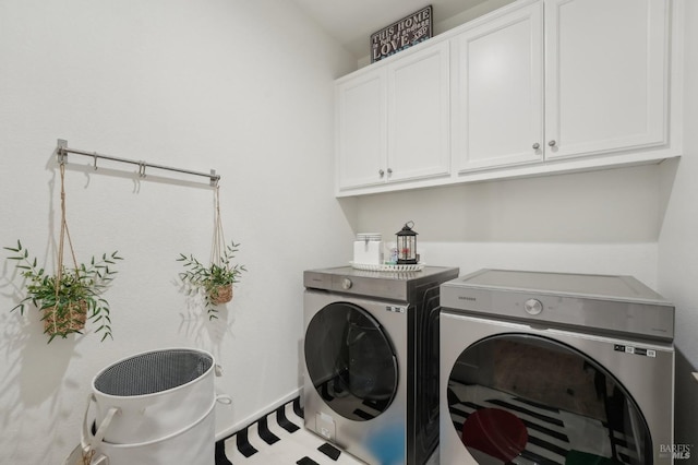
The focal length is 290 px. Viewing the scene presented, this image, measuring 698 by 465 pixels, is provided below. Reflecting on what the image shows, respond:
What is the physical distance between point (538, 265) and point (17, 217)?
7.34 feet

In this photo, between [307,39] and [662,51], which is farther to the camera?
[307,39]

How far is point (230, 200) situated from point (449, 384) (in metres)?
1.32

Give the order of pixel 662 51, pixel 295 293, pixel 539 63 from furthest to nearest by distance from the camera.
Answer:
1. pixel 295 293
2. pixel 539 63
3. pixel 662 51

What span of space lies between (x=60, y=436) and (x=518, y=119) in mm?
2218

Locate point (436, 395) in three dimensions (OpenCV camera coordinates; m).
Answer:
(0.46, 0.85, 1.50)

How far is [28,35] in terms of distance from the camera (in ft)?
3.00

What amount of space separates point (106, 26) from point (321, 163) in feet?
3.95

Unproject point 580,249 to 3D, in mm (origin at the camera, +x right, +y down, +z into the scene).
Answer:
(1222, 89, 1520)

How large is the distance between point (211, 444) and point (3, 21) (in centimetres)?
150

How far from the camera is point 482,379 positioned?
3.63 ft

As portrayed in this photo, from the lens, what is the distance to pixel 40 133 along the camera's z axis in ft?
3.08

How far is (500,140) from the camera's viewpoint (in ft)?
4.77

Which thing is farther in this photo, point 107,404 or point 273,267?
point 273,267

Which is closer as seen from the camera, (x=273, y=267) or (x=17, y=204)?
(x=17, y=204)

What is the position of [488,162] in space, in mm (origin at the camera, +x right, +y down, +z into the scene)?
(718, -363, 1487)

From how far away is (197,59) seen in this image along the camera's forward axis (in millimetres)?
1340

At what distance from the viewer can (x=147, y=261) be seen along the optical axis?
1177 millimetres

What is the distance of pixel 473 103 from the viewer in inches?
59.7

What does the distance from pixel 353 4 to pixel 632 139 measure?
162 cm

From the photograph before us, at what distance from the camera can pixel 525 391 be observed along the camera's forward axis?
3.37 feet

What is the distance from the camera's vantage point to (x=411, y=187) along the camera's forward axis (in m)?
1.77

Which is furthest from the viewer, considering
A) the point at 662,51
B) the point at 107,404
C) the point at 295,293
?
the point at 295,293
